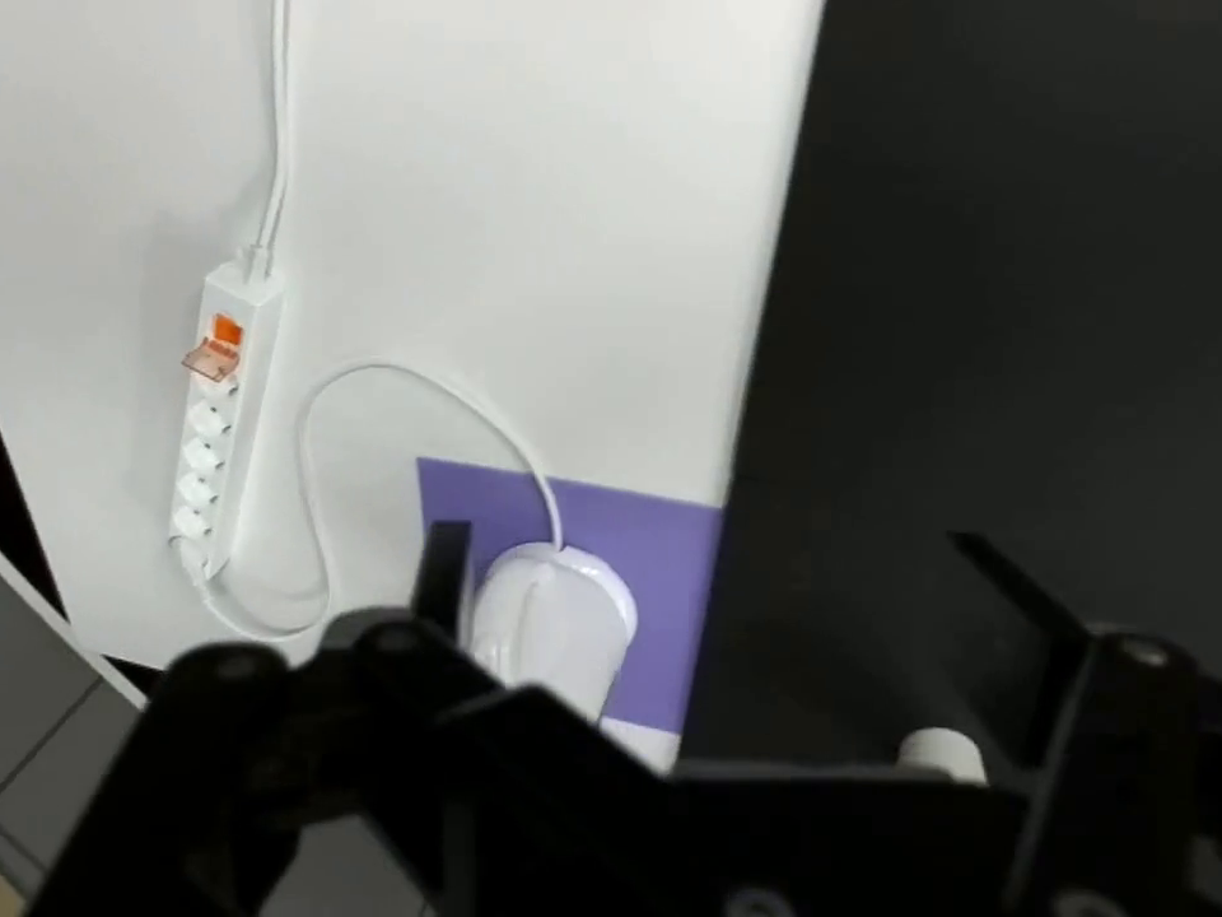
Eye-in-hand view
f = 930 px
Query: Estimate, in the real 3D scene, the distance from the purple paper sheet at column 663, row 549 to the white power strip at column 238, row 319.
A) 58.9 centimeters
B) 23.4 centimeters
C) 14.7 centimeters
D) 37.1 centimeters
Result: D) 37.1 centimeters
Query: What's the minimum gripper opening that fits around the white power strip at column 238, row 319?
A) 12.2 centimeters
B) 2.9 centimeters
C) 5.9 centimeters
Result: C) 5.9 centimeters
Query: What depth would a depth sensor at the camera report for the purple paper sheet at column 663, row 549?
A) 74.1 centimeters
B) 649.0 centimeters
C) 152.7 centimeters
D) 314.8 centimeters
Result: A) 74.1 centimeters
